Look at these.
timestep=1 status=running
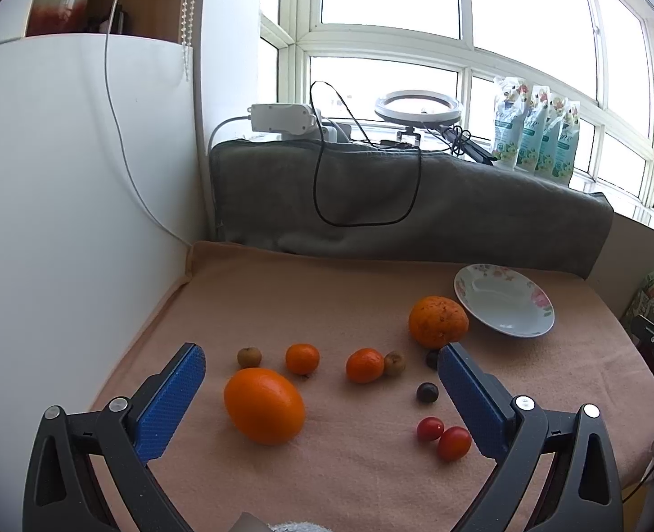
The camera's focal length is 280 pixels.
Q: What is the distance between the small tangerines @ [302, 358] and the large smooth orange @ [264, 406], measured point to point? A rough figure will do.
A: approximately 9 cm
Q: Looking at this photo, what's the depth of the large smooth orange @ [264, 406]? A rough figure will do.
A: approximately 20 cm
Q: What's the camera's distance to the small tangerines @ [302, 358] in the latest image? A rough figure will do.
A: approximately 28 cm
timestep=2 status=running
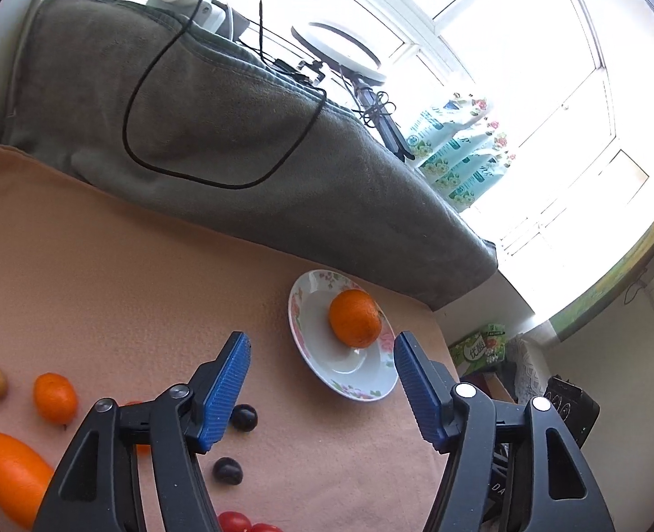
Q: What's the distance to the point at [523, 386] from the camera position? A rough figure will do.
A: approximately 94 cm
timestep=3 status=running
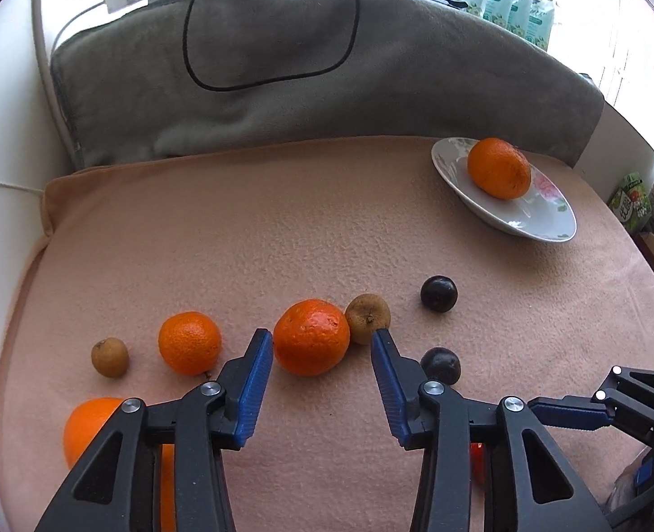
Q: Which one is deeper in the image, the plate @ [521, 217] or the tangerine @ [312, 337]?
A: the plate
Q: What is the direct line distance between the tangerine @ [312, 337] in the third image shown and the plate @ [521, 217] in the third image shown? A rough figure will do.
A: approximately 25 cm
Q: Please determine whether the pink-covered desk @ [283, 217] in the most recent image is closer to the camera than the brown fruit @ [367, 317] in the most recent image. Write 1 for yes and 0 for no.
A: 0
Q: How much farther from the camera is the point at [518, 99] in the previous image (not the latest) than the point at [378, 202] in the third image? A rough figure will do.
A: 73 cm
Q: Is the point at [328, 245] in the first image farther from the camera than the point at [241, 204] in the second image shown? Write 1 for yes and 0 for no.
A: 1
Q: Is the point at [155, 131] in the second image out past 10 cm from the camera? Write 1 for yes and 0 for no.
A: 1
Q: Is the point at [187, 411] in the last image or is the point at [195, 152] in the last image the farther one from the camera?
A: the point at [195, 152] in the last image
